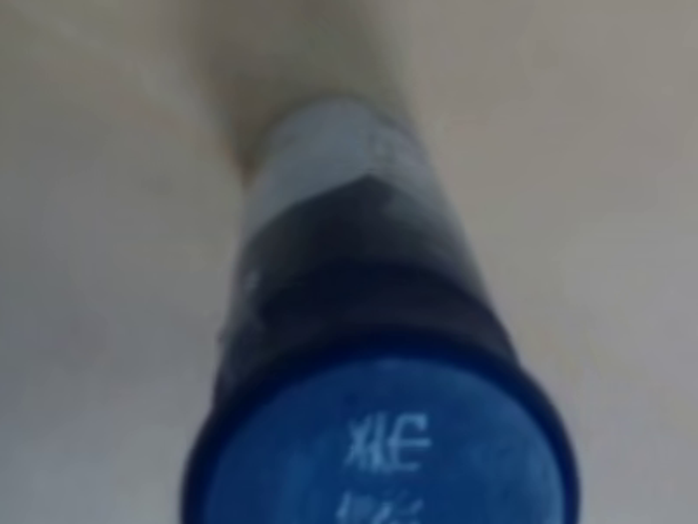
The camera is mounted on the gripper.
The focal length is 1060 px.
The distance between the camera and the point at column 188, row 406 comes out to thirty-three centimetres.
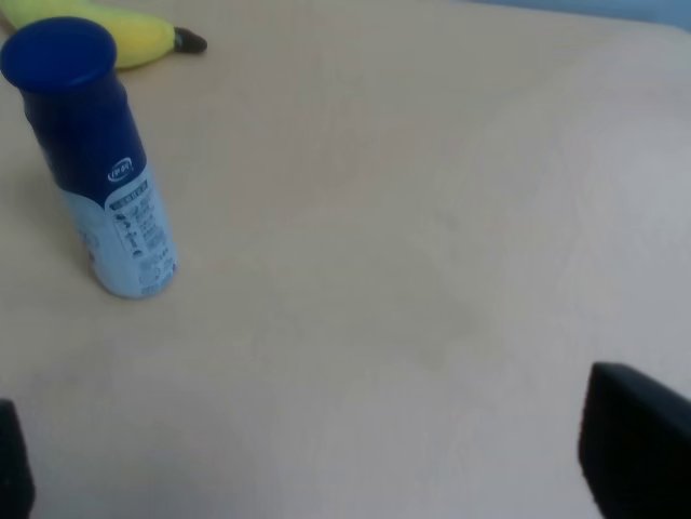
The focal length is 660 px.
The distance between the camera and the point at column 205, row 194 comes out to forty-eight centimetres.
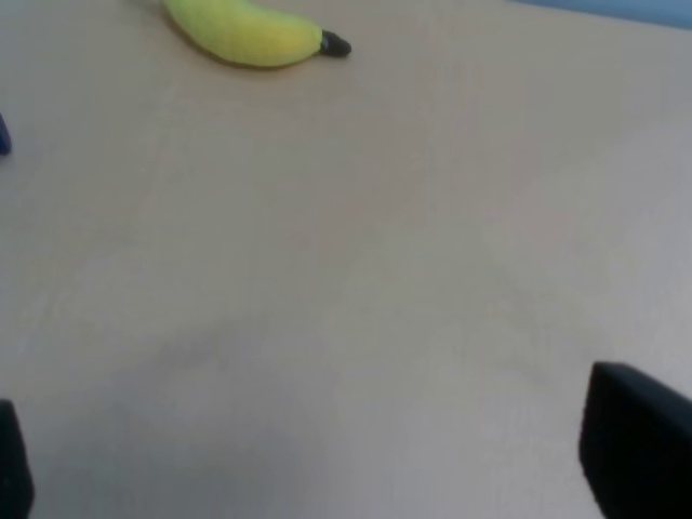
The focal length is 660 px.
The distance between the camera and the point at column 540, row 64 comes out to fifty-eight centimetres.
